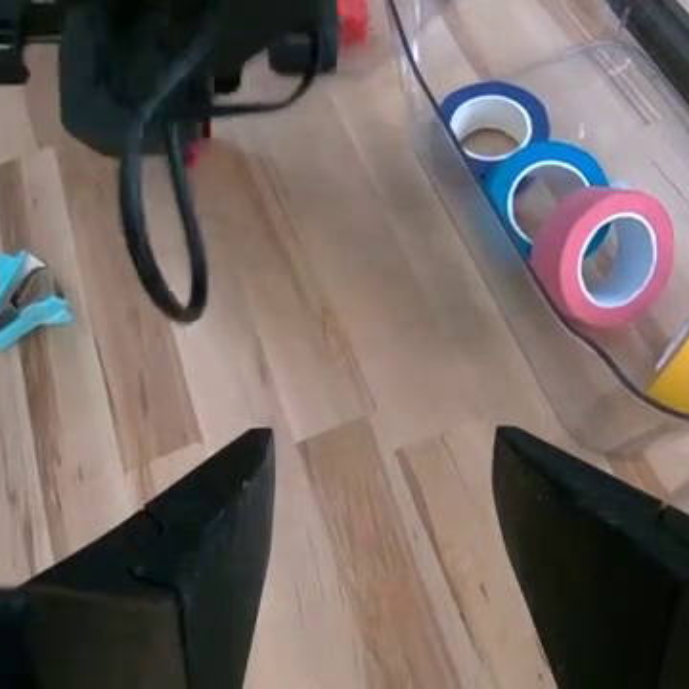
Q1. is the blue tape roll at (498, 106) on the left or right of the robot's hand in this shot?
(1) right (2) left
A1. 1

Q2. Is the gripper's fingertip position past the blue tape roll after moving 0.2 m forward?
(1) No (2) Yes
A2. 1

